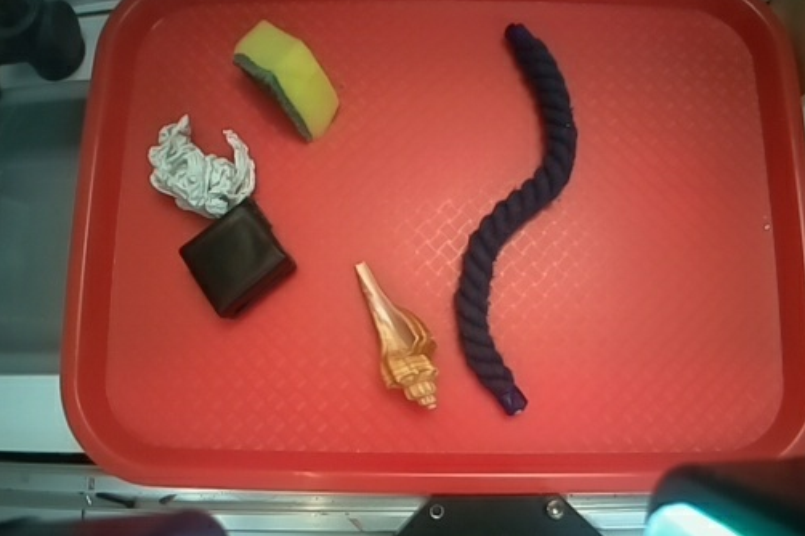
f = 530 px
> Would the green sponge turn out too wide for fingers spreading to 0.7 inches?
Yes.
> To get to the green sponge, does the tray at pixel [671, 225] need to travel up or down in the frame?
up
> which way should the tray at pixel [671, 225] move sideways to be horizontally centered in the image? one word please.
left
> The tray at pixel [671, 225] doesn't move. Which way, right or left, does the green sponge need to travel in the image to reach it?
right
